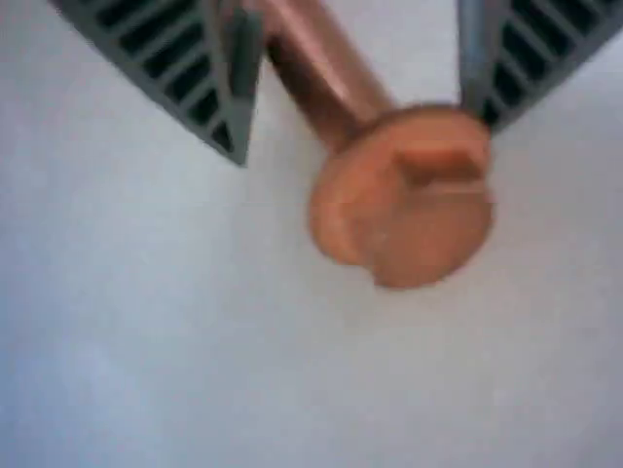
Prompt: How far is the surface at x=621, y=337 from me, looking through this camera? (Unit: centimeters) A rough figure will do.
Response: 14 cm

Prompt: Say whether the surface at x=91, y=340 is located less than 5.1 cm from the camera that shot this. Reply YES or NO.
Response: NO

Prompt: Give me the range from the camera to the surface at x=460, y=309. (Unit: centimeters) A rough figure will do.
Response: 13 cm

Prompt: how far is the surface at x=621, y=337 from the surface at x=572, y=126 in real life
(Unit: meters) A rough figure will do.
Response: 0.08 m

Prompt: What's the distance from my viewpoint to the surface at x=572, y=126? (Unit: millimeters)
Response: 111 mm

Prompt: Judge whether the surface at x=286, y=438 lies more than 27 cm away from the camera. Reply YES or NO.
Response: NO

